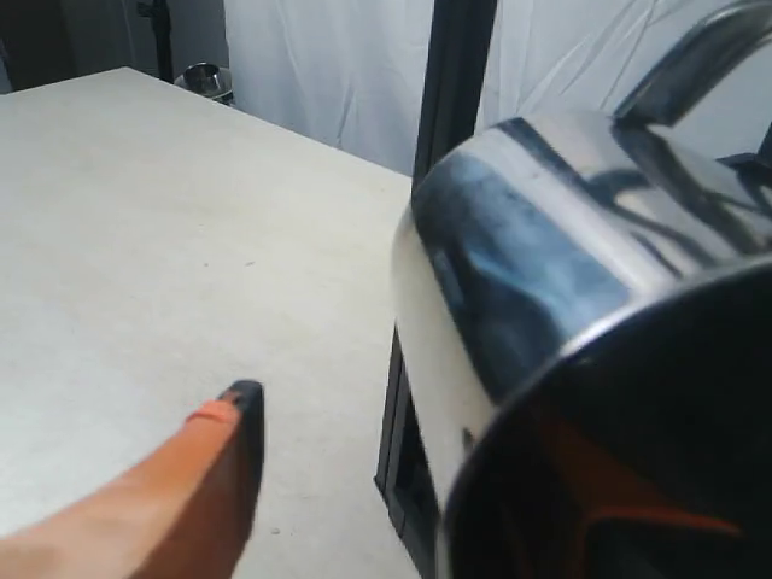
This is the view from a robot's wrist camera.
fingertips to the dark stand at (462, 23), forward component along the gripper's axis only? 10.0 cm
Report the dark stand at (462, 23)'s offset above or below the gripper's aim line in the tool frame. 7.8 cm up
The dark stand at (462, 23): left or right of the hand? right
